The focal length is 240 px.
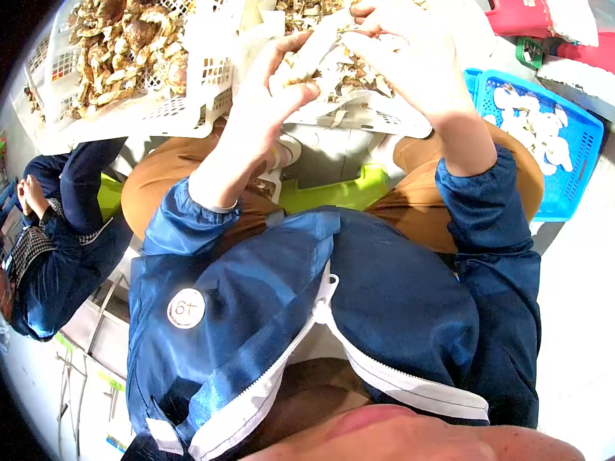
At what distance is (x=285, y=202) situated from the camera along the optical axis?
0.765 metres

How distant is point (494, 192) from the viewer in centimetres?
17.2

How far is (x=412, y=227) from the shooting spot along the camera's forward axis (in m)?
0.352

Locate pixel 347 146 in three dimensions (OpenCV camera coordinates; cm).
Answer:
(12.2, -27.2, 72.0)

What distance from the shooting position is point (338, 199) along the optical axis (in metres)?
0.679

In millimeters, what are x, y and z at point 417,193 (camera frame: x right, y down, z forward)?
(179, -62, 355)

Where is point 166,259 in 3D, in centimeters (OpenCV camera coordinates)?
(-17.9, 3.5, 25.8)

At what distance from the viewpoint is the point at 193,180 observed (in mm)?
240

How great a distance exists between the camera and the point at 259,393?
3.30 inches

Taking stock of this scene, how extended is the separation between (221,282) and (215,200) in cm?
11.1

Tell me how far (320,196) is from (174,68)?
0.559 m

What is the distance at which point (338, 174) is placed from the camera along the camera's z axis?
0.784 meters

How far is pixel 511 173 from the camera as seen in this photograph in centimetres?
16.5

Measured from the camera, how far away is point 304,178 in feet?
2.616
